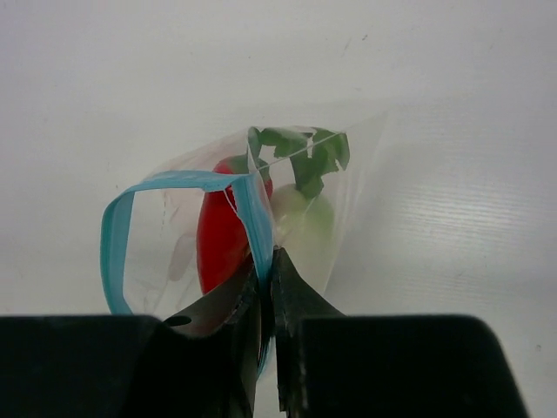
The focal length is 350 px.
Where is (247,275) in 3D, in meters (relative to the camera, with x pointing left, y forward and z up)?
(0.010, 0.109, -0.020)

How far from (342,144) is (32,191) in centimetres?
36.9

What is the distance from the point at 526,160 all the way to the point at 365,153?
0.430ft

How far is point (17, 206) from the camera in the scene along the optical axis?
414 millimetres

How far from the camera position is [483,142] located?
0.29 metres

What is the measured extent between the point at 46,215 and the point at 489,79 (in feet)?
1.59

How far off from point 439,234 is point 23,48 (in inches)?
20.74

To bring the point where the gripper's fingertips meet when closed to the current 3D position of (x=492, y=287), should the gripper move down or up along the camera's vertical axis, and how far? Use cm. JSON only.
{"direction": "down", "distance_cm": 4.5}

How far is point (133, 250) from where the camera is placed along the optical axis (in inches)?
14.60

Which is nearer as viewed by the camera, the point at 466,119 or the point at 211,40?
the point at 466,119

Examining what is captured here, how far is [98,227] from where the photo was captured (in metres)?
0.38

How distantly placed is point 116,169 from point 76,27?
186 mm

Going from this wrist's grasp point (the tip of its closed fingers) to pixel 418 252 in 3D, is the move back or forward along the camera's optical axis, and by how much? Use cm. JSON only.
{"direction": "forward", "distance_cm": 15.2}

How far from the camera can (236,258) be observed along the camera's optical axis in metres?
0.17

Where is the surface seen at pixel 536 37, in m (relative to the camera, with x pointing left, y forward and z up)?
(-0.216, 0.287, 0.147)

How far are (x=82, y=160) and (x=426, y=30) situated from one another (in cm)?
38.7

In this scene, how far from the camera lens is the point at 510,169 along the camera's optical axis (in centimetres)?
28.6

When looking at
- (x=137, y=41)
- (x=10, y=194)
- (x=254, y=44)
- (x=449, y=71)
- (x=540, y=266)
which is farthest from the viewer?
(x=10, y=194)

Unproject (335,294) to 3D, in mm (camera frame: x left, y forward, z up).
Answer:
(-51, 317, -77)

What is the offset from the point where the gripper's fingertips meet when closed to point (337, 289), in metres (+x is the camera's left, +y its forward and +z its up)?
(-0.058, 0.168, -0.053)

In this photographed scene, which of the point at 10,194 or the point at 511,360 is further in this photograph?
the point at 10,194

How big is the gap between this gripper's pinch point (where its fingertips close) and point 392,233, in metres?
0.19

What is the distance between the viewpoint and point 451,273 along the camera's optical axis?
0.964 ft

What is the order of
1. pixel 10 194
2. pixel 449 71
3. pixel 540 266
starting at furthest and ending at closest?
pixel 10 194 → pixel 449 71 → pixel 540 266

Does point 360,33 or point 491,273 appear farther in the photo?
point 360,33

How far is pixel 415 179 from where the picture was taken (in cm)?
30.5

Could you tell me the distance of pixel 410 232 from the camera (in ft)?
1.00
